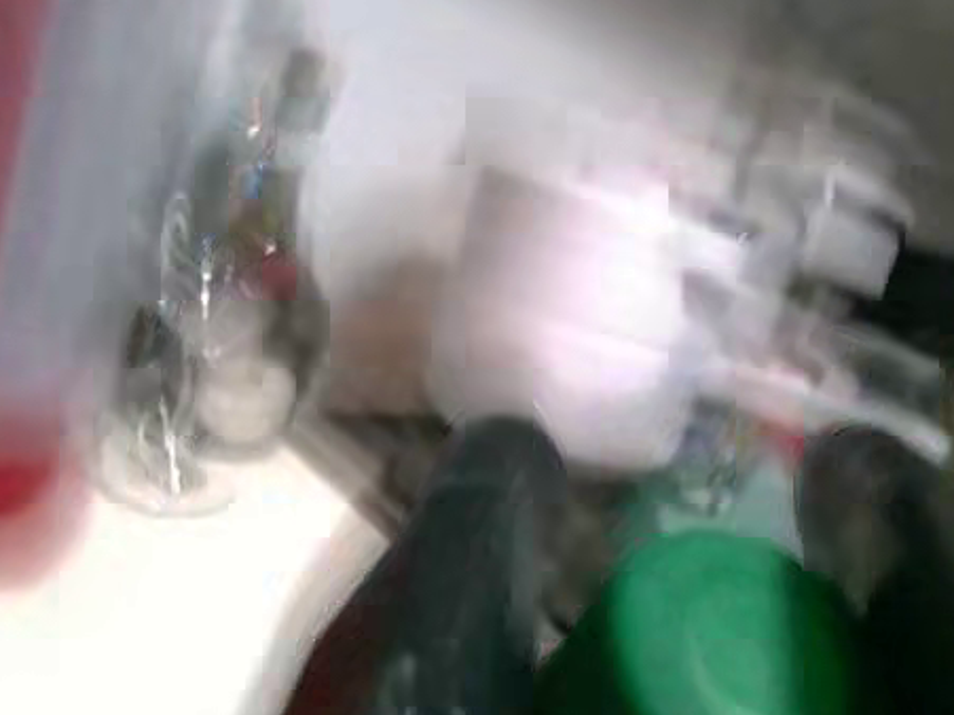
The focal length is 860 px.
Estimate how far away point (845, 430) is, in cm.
9.7
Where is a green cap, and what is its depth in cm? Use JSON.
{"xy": [694, 673], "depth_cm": 7.0}
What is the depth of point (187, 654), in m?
0.34
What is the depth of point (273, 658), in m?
0.35
